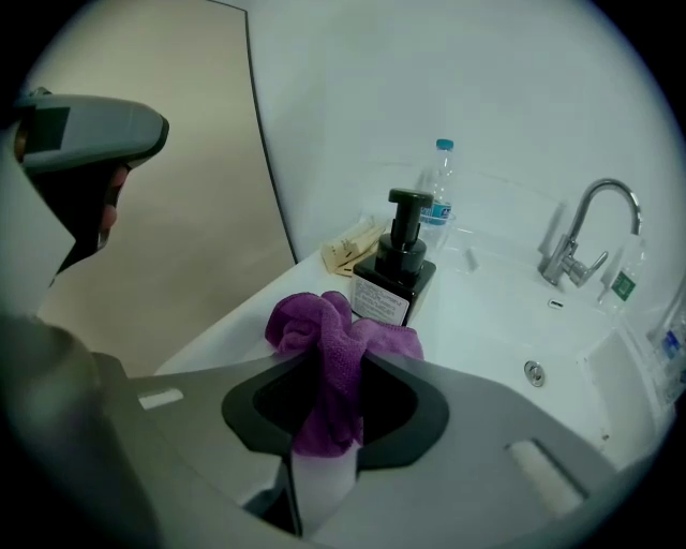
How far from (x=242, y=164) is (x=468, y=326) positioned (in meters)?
0.688

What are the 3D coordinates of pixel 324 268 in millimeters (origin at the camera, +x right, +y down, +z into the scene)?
(-29, -4, 244)

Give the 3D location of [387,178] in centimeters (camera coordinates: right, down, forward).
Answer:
(11.0, -23.1, 36.2)

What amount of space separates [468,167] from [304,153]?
438mm

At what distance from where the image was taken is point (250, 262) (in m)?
0.508

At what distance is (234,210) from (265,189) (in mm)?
130

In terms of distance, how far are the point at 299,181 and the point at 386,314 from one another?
19.66 inches

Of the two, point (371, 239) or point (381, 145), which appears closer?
point (371, 239)

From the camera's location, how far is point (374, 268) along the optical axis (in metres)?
0.154

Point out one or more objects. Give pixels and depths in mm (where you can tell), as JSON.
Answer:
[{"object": "white label", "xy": [379, 303], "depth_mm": 157}, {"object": "purple cloth", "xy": [322, 331]}]

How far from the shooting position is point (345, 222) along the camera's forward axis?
1.572ft

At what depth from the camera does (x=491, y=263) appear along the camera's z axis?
285 mm

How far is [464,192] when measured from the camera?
29.5 centimetres

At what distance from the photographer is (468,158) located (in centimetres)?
25.4

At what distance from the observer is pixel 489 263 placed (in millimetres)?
286

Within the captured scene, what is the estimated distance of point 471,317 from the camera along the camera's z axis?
200 millimetres

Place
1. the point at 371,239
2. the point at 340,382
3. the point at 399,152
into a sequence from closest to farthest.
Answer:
1. the point at 340,382
2. the point at 371,239
3. the point at 399,152

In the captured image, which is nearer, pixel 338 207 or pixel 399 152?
pixel 399 152
